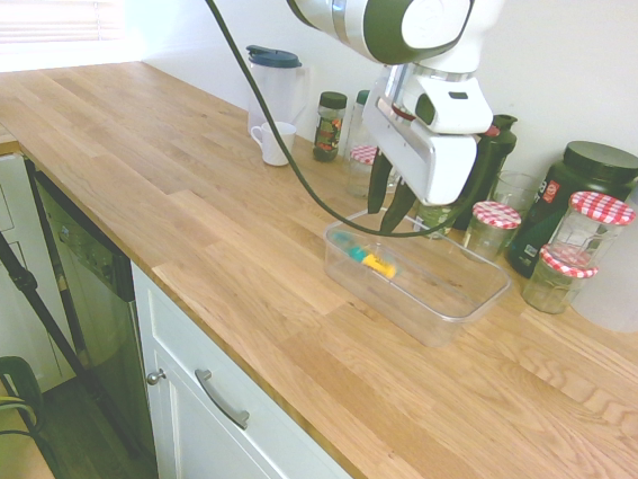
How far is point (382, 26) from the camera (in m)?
0.364
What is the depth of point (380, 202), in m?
0.618
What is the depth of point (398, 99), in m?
0.477
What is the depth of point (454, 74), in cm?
44.1
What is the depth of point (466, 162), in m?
0.454
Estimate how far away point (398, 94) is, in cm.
47.5
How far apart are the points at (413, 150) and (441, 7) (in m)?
0.157
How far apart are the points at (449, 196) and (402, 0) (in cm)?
20.2
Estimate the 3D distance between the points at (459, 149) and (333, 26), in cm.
17.1
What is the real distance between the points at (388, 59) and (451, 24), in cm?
5.7
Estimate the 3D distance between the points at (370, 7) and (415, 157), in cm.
17.9
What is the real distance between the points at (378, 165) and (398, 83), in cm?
13.3
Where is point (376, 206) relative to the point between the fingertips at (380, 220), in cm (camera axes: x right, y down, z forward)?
-0.5, -1.9, 0.5
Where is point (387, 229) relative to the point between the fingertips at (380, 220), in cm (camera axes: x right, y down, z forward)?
0.4, 1.5, -2.2
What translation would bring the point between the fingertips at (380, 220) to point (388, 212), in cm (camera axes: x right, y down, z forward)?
0.0, -0.5, -4.3
